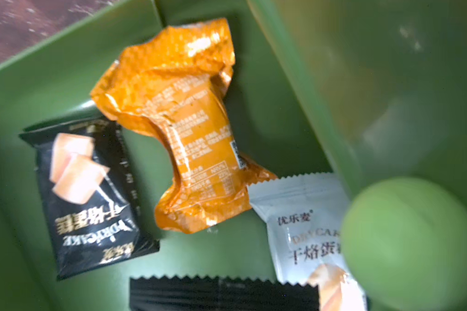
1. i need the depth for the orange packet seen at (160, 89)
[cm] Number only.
14.4
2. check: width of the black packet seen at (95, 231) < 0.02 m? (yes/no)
no
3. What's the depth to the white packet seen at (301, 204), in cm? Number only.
14.4
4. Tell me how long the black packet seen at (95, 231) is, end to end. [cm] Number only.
6.9
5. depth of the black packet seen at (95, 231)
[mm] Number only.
153
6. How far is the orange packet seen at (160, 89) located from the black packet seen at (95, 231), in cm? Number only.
7.2
